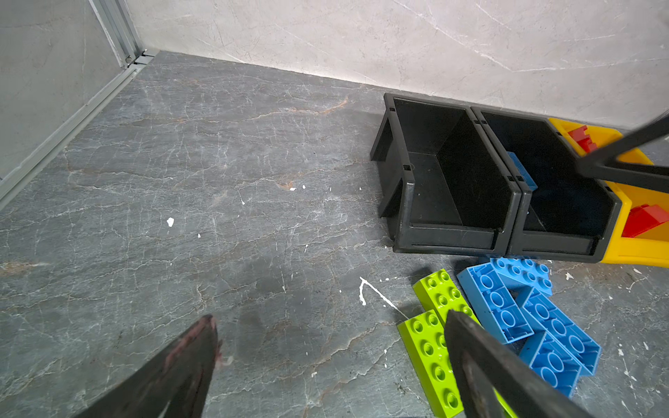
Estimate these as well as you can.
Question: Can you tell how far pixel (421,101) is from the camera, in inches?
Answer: About 11.9in.

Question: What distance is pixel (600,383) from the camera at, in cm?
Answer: Estimated at 22.2cm.

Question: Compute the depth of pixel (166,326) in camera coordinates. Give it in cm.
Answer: The depth is 18.9cm.

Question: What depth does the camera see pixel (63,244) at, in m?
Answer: 0.212m from the camera.

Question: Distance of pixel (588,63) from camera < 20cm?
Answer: No.

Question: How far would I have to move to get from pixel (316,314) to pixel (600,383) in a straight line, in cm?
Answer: I get 27.8cm.

